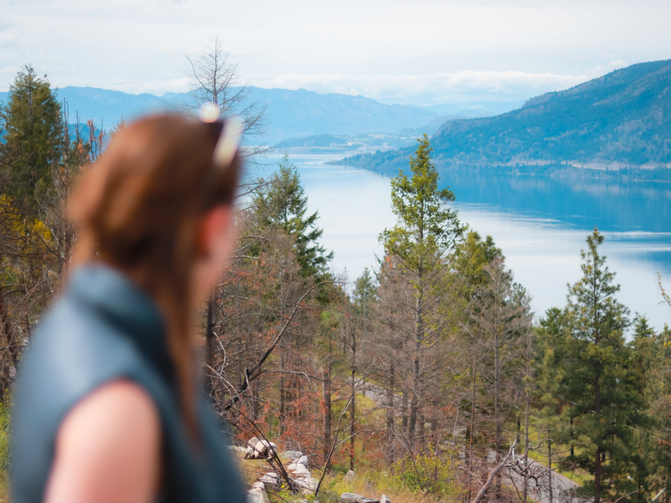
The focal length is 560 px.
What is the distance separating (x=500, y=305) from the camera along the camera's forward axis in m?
24.7

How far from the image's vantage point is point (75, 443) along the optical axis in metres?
0.81

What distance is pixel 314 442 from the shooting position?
18.5 metres

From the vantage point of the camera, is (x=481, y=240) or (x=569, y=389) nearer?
(x=569, y=389)

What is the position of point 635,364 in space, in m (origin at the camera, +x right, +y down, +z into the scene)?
(19.26, 7.29, 35.46)

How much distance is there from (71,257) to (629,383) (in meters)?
31.1

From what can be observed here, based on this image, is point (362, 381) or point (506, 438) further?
point (506, 438)

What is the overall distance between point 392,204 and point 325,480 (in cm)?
1568

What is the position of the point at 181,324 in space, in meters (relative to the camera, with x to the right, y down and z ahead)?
(-0.27, 0.13, 0.96)

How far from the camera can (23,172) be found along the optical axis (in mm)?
18608

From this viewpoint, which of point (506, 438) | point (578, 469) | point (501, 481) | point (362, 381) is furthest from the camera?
point (578, 469)

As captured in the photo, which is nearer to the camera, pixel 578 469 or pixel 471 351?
pixel 471 351

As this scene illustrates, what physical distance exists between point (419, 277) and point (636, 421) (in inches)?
478

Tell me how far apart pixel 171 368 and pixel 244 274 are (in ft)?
34.3

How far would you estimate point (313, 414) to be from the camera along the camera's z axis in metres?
19.9

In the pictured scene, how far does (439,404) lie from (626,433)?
28.8 ft

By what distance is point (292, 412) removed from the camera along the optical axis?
63.1ft

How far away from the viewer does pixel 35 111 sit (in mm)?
30619

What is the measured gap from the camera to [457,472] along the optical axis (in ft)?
47.8

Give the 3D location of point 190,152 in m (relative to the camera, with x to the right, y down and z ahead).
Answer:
(-0.25, -0.17, 0.97)

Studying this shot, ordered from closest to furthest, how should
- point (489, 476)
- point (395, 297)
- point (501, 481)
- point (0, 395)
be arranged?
point (489, 476) → point (0, 395) → point (501, 481) → point (395, 297)

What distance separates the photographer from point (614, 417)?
2361cm

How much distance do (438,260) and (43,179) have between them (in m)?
20.6
